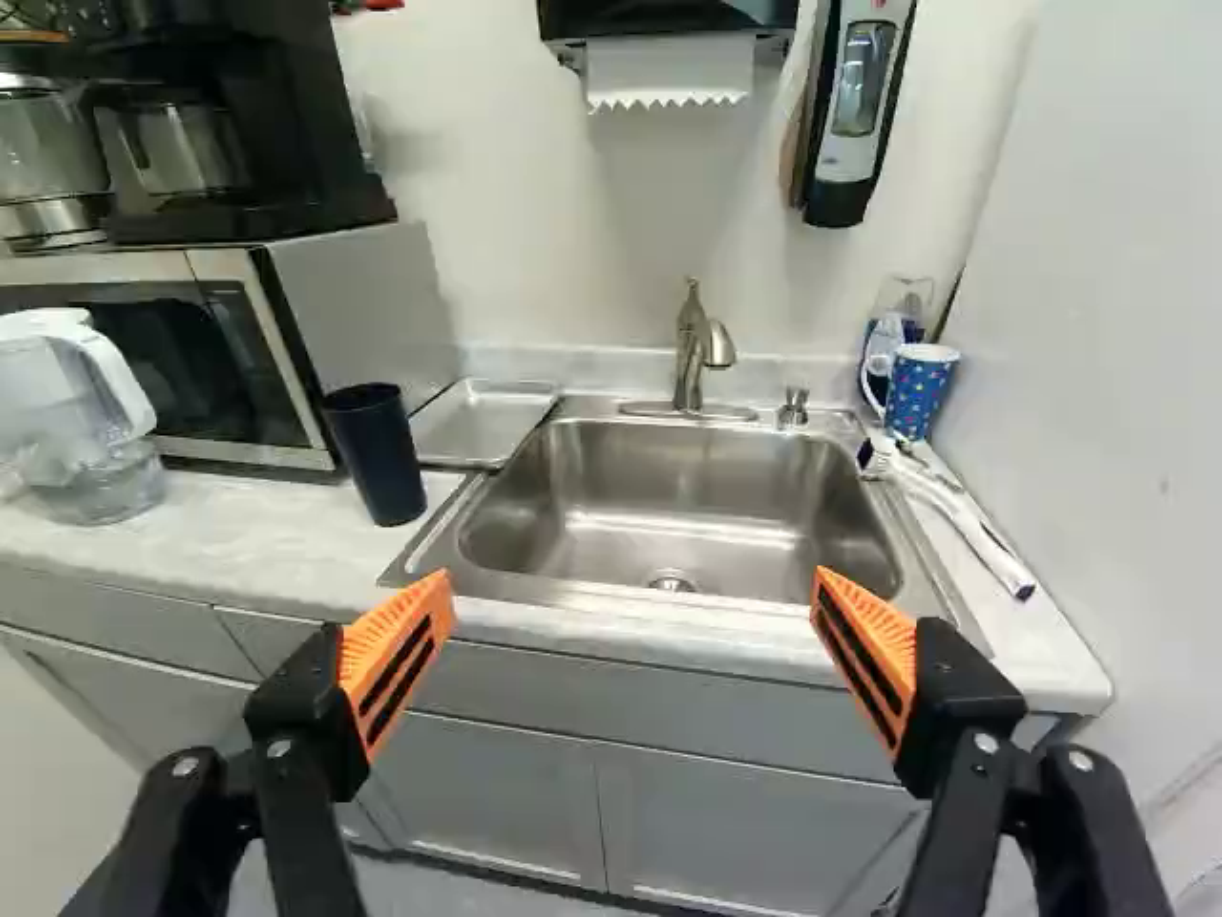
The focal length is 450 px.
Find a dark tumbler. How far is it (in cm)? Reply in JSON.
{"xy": [373, 457], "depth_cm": 50.7}
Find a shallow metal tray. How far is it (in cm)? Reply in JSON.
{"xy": [482, 423], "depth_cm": 78.2}
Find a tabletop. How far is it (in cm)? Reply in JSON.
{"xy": [289, 547], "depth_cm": 54.0}
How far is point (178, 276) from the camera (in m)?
0.498
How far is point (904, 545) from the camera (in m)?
0.521
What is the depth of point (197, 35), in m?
0.437
